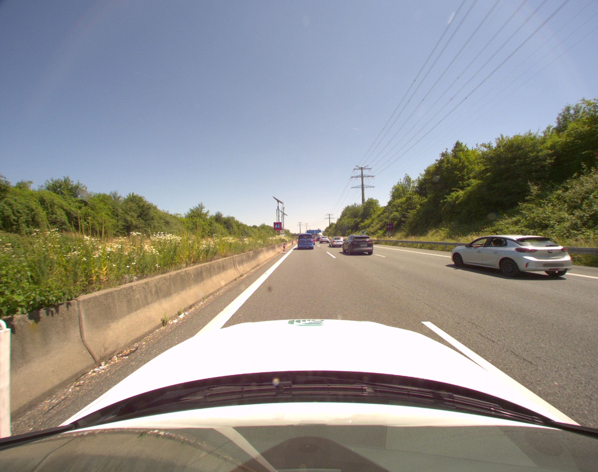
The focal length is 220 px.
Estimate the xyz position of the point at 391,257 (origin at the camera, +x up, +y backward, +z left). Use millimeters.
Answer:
(-1519, -15321, -6046)

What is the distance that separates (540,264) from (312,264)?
861cm

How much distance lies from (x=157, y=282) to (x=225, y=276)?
127 inches

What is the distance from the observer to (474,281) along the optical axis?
705 cm

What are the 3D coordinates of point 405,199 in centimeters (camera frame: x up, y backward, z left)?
(735, -4653, -2132)

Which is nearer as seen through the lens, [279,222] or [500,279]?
[500,279]

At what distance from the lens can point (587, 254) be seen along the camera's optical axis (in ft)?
34.7

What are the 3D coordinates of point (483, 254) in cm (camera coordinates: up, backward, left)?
(-77, -880, -711)

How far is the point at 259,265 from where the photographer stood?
39.5 ft

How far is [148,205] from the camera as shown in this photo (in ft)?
134

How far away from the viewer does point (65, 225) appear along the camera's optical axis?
25768 millimetres

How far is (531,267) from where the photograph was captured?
23.0 feet

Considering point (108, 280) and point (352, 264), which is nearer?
point (108, 280)

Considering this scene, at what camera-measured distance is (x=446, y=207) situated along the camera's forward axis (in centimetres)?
2937

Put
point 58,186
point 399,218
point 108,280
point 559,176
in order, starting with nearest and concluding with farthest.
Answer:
1. point 108,280
2. point 559,176
3. point 58,186
4. point 399,218

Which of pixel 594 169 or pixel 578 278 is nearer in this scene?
pixel 578 278

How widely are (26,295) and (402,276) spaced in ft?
28.4

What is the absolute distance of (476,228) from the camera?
22532mm

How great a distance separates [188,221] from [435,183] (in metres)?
51.6

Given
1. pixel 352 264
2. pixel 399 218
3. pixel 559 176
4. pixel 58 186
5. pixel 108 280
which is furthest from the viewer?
pixel 399 218

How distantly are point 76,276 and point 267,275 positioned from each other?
592 cm

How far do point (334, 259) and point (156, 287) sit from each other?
11205 mm

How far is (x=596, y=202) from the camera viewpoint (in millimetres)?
13409
